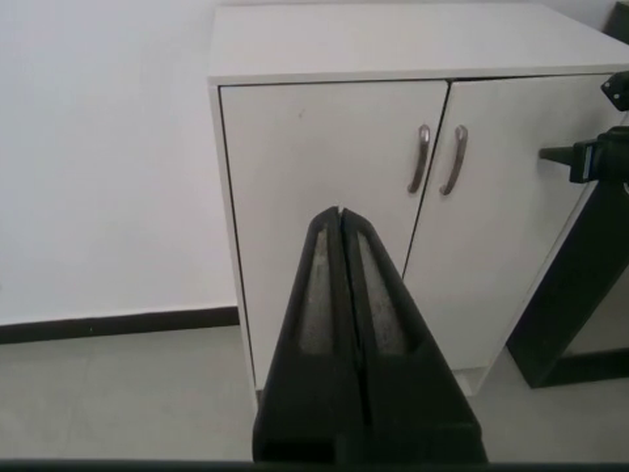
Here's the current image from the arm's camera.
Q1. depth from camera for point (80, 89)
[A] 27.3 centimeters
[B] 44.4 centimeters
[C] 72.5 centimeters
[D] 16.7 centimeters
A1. C

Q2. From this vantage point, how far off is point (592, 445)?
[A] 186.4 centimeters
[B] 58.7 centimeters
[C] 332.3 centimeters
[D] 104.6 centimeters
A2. D

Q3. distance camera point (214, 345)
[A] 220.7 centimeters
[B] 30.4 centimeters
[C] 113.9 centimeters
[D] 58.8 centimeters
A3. C

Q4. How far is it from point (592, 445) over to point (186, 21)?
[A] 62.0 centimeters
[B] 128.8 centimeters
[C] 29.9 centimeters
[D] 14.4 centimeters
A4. B

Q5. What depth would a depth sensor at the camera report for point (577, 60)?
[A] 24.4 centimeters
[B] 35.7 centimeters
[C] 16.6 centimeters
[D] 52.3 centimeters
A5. D

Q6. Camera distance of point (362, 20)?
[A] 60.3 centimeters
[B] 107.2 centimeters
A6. A

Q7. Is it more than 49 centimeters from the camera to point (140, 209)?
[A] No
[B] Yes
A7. B

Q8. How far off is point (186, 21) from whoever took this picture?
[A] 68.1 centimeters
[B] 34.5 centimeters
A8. A

